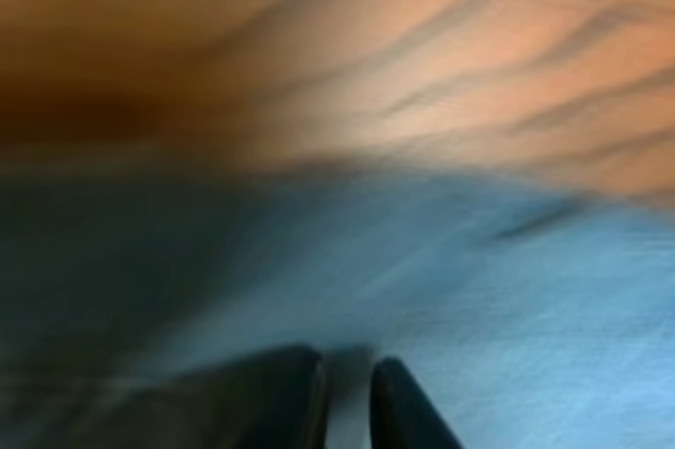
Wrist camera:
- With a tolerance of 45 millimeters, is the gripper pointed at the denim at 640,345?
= no
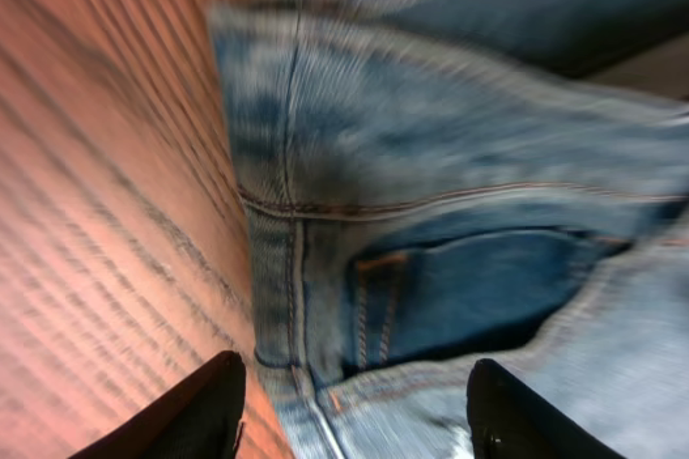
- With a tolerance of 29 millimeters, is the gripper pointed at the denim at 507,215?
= no
